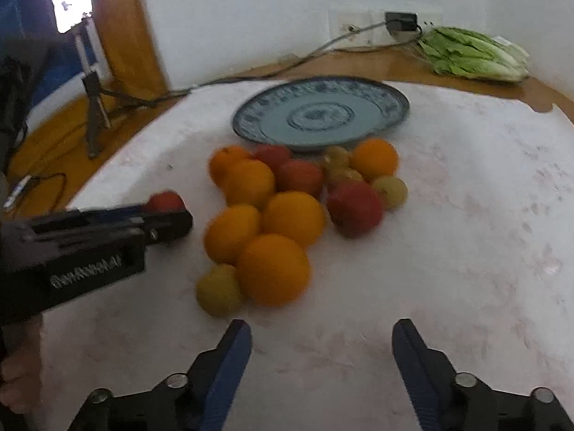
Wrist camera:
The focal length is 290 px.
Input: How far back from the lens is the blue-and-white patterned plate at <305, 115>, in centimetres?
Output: Close to 27.0 centimetres.
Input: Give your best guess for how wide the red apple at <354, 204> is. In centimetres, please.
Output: Something like 3.0 centimetres.
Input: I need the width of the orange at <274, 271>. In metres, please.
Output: 0.034 metres, roughly.
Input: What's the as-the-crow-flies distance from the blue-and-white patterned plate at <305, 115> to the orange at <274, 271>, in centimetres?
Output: 20.5 centimetres or so.
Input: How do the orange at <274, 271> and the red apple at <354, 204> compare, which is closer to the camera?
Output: That's the orange.
